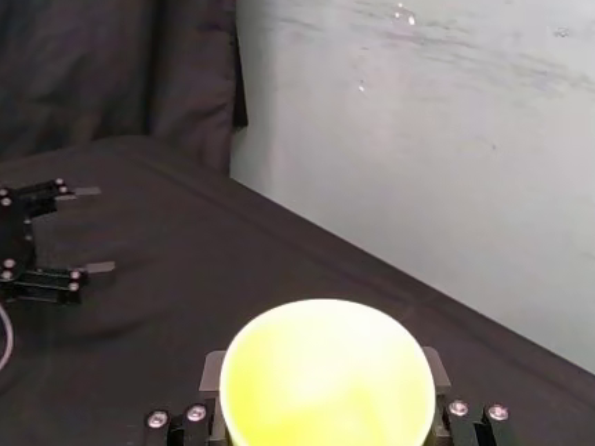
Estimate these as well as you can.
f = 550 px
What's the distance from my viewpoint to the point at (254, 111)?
I'd estimate 112.2 centimeters.

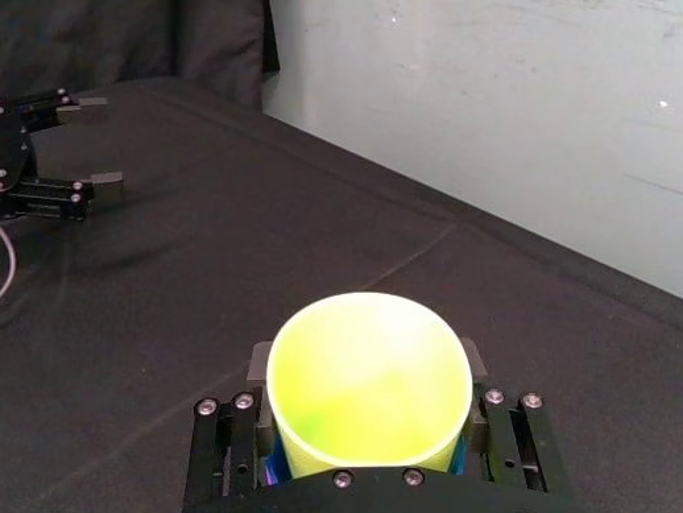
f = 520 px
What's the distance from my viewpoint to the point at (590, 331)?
I'd estimate 33.7 centimeters.

